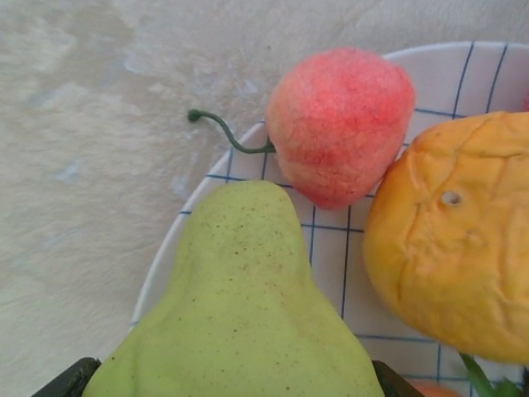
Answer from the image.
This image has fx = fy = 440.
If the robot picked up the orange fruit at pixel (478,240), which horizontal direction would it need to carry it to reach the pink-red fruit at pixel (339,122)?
Left.

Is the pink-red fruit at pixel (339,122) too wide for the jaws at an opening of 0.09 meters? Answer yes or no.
No.

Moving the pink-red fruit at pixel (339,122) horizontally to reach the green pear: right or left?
Left.

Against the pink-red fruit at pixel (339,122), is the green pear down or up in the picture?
Down.

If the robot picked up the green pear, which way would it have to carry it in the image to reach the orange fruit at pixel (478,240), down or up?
Up.

